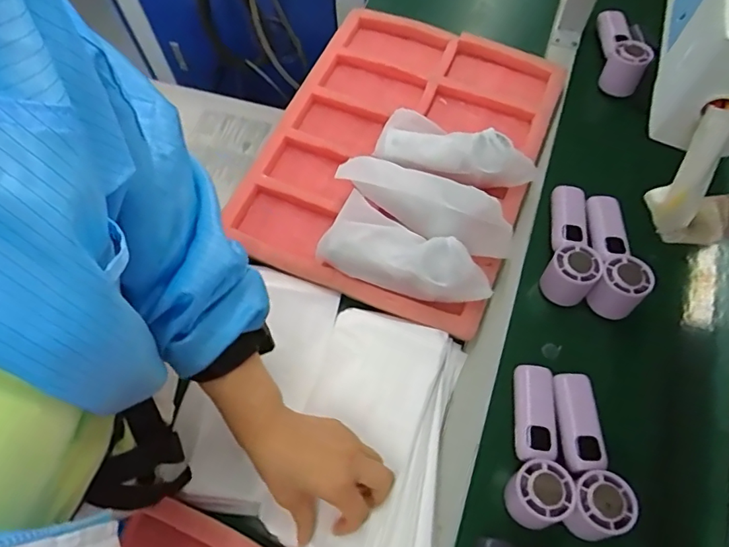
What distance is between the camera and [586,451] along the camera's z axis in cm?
48.2

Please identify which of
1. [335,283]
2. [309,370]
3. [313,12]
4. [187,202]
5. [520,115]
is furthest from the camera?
[313,12]

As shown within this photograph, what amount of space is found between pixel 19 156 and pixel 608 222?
0.59 m

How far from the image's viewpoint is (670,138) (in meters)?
0.19

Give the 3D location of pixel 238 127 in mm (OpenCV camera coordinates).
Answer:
(-271, -315, 1059)

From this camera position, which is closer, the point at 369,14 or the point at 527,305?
the point at 527,305

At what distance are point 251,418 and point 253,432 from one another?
0.039 ft

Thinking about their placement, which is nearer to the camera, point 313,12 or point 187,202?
point 187,202

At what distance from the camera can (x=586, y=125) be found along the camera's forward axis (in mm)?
721

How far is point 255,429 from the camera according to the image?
0.41 m

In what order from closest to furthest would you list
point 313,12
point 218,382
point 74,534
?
point 74,534
point 218,382
point 313,12

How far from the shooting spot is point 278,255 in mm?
578

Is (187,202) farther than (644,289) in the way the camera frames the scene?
No

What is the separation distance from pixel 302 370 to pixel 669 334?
441 mm

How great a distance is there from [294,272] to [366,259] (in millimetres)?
95

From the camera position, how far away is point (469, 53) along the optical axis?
0.72 metres

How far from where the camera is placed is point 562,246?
56.5 cm

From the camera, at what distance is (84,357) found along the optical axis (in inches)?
8.96

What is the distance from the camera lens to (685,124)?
0.602ft

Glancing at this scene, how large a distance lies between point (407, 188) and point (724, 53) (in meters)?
0.40

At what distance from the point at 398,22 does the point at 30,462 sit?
2.335 ft

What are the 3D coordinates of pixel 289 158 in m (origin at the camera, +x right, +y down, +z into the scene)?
(-0.099, -0.152, 0.649)

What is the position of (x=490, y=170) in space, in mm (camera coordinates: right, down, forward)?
(149, -122, 581)
